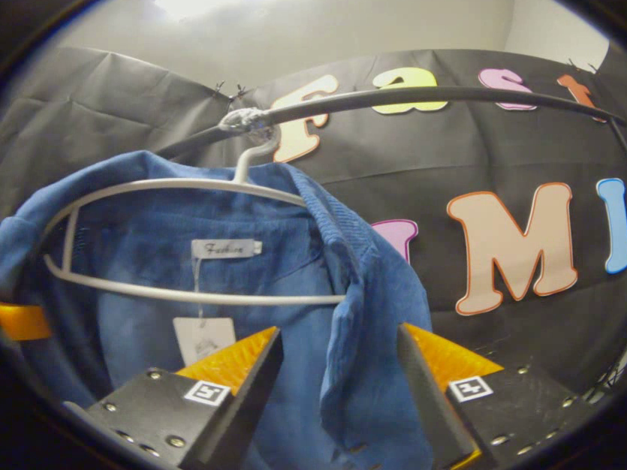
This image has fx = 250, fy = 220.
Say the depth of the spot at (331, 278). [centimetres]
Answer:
Roughly 19.5 centimetres.
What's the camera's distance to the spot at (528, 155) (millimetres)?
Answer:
That's 404 millimetres.
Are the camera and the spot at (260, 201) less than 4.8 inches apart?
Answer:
Nope.
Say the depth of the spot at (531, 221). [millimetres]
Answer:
Around 388 millimetres.
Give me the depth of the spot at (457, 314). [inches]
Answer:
It's 18.3 inches away.
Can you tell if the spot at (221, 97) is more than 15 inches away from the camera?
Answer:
Yep.
